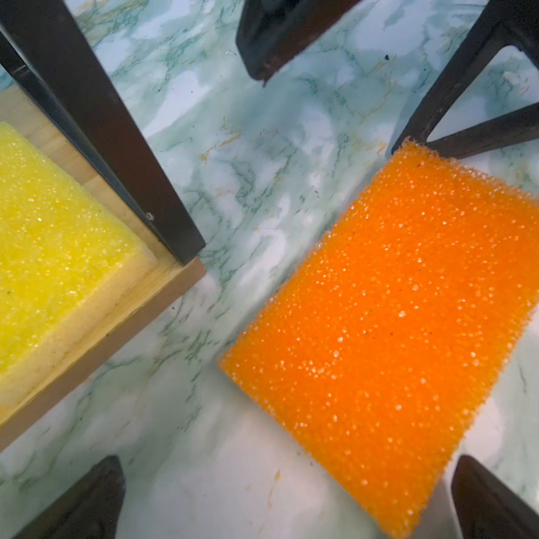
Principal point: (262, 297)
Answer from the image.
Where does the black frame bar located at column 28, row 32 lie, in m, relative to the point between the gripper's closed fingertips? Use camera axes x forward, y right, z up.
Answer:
-0.029, -0.049, 0.095
